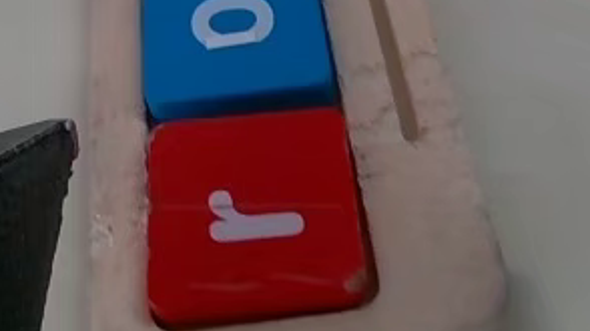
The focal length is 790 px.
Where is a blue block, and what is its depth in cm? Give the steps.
Location: (233, 27)
Edge pixels: (143, 44), (323, 26)
Size in pixels = sqrt((323 - 143)^2 + (44 - 26)^2) = 181 px
True size ≈ 2.9 cm
Depth = focal length * true size / size in pixels = 790 * 2.9 / 181 = 12.7 cm
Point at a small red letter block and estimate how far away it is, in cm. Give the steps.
Location: (257, 237)
Edge pixels: (148, 228), (358, 205)
Size in pixels = sqrt((358 - 148)^2 + (228 - 205)^2) = 211 px
True size ≈ 2.9 cm
Depth = focal length * true size / size in pixels = 790 * 2.9 / 211 = 10.9 cm
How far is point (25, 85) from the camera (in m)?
0.123
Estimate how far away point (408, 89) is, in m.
0.122
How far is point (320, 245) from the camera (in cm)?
10.7
